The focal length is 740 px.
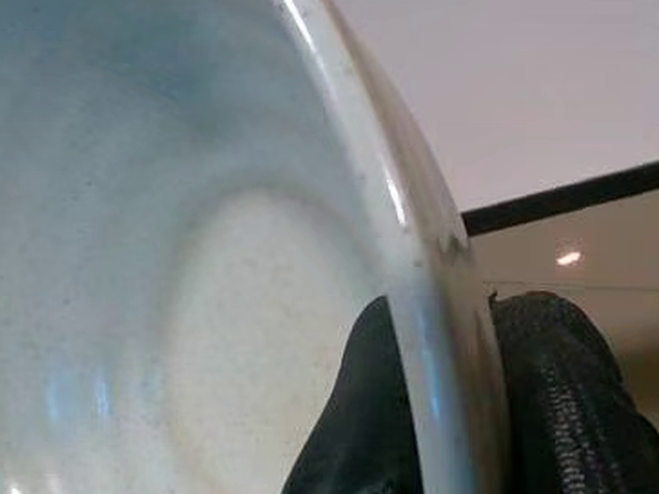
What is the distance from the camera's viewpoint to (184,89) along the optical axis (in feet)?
0.410

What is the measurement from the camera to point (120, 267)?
0.497 ft

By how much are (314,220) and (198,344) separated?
4.3cm

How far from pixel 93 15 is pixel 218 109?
0.084 feet

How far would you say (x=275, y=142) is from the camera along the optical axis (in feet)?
0.388

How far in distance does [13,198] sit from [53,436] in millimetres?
51

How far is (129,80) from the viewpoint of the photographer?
0.131m

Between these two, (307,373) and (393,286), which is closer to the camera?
(393,286)

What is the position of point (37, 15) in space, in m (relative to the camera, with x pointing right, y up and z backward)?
(-0.049, 0.039, -0.131)

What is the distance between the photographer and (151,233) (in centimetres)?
14.6

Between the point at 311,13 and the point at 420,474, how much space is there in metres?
0.039

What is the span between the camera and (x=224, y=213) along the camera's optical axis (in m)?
0.135

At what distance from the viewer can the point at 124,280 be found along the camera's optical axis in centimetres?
15.2

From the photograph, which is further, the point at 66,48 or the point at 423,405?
the point at 66,48

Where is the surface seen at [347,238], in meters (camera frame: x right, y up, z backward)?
(0.003, 0.001, -0.115)

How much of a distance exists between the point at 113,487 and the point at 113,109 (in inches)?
3.08

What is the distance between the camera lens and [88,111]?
0.140 m

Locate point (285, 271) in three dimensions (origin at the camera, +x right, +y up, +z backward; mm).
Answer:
(-7, -4, -128)

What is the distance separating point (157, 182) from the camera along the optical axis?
14.1 cm

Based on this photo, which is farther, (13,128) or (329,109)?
(13,128)

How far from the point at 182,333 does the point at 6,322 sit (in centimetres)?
3.9
